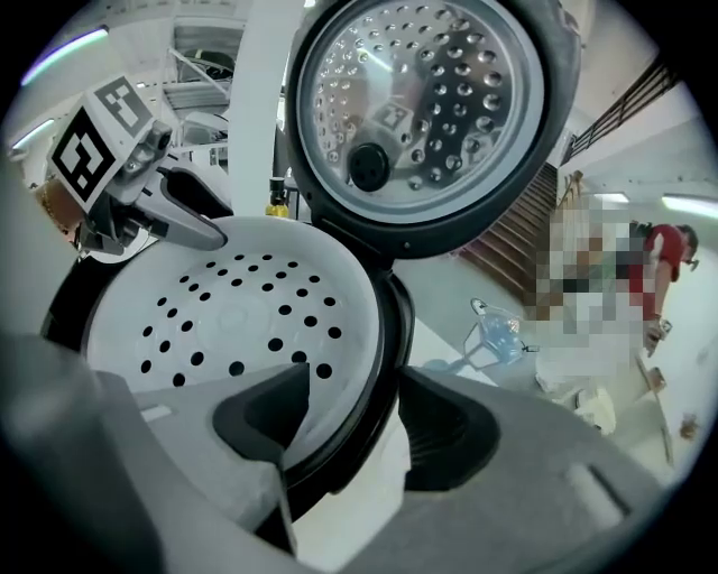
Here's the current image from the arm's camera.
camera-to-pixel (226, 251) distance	0.173 m
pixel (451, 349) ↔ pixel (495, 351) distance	0.197 m
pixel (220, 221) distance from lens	0.159 m
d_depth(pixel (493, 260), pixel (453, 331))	0.754 m
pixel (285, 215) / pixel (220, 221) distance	0.232 m
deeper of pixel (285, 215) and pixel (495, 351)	pixel (285, 215)
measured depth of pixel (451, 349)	0.347 m
